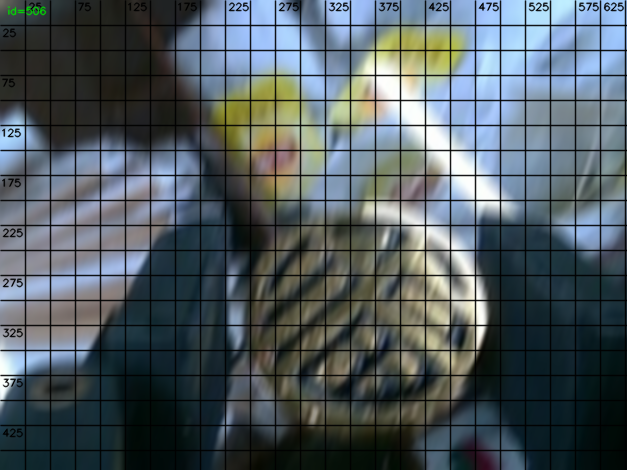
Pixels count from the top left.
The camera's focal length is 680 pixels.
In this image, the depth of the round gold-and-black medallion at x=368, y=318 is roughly 8.9 cm.
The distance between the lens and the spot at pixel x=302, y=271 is 9.3 cm.
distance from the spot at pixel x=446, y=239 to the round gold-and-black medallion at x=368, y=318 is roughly 1.6 cm
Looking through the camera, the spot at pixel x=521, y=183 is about 15.2 cm away.
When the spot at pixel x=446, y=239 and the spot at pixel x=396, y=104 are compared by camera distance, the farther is the spot at pixel x=396, y=104.
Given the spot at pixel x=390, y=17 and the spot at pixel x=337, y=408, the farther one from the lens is the spot at pixel x=390, y=17.
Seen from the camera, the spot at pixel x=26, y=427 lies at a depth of 6.3 cm.
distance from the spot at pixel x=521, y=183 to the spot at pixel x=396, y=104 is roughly 3.3 cm
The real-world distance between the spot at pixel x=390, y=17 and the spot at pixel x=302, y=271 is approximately 11.0 cm.
